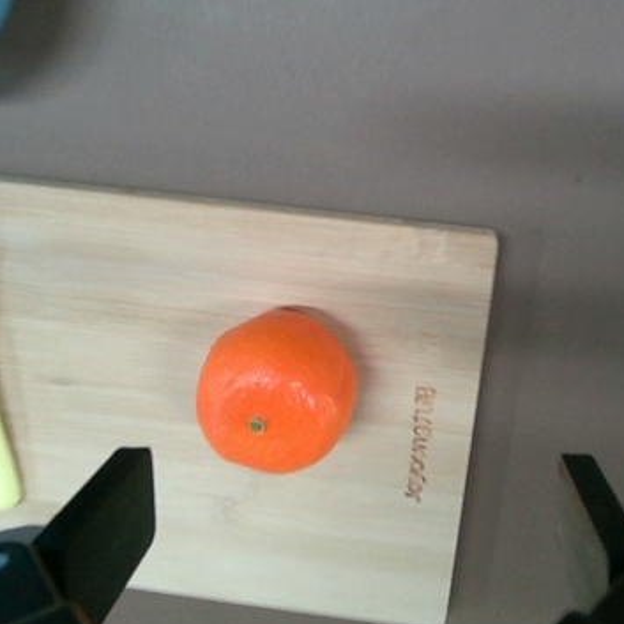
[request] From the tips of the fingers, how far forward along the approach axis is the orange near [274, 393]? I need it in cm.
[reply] ~13.8 cm
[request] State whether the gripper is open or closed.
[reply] Open
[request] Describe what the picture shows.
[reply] An orange citrus fruit sits on a light wooden cutting board on a grey surface, with black gripper fingers visible at the lower left and right edges.
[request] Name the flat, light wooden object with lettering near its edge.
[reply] A cutting board
